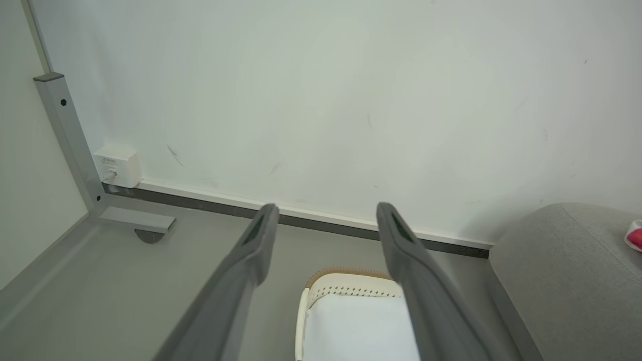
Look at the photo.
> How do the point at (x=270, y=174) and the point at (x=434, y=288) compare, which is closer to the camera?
the point at (x=434, y=288)
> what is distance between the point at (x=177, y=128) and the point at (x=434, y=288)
26.8 inches
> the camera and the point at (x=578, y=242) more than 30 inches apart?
no
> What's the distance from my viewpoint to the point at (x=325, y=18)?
18.0 inches
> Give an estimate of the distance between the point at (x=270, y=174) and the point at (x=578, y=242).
27.6 inches
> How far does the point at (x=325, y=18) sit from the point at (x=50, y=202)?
25.2 inches
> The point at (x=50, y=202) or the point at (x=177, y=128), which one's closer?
the point at (x=50, y=202)
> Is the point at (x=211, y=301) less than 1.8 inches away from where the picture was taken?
no
